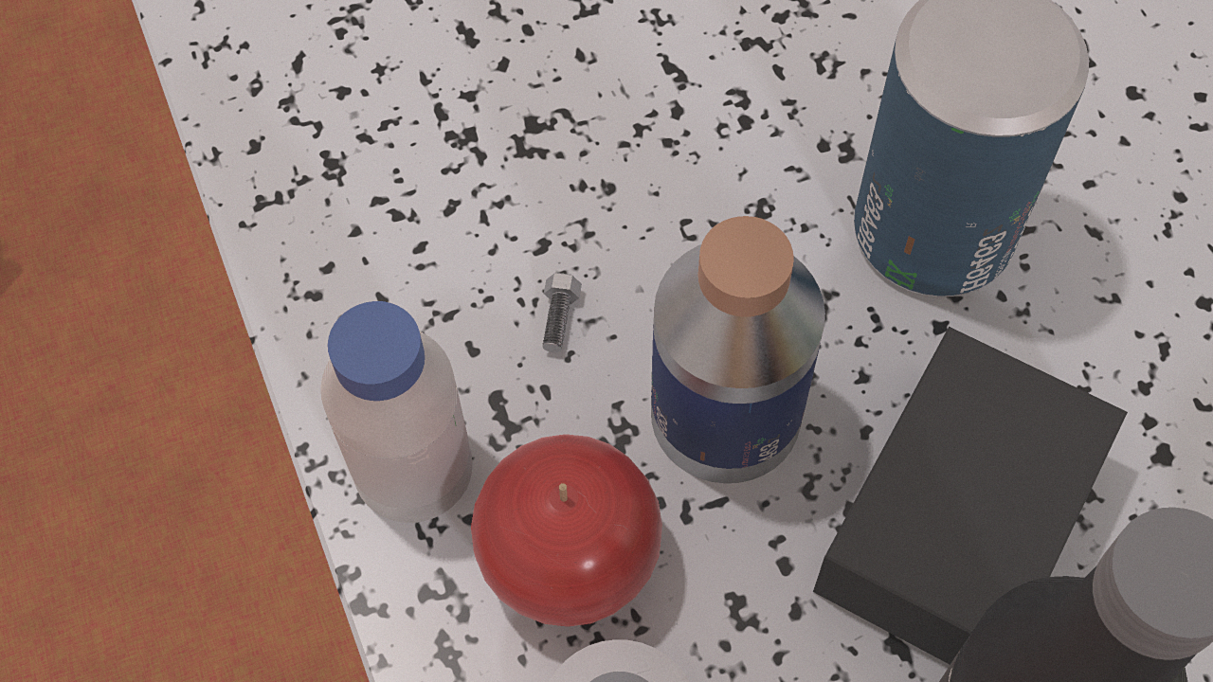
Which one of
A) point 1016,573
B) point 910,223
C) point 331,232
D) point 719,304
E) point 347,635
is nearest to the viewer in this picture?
point 719,304

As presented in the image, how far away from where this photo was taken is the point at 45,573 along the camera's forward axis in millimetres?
1420

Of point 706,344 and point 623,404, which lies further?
point 623,404

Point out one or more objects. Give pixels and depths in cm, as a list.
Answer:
- bottle [395, 413]: 53.4 cm
- bolt [559, 308]: 63.7 cm

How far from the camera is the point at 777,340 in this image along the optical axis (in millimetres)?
531

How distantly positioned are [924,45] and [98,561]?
3.526 feet

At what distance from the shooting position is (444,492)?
0.59 m

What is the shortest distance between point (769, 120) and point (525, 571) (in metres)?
0.24

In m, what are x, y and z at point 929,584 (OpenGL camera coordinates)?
(0.110, -0.083, -0.552)

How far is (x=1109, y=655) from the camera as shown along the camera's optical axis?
37.5 centimetres

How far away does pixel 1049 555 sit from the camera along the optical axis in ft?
1.82

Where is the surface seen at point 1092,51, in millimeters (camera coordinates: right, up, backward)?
(210, 125, -701)

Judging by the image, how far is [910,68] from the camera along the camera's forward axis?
1.805 ft

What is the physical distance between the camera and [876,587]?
1.823 feet

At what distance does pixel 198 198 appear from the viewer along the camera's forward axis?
1.59 meters

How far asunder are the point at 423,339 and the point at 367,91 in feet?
0.62

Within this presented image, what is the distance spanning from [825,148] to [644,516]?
20.5 centimetres

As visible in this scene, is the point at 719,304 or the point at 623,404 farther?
the point at 623,404
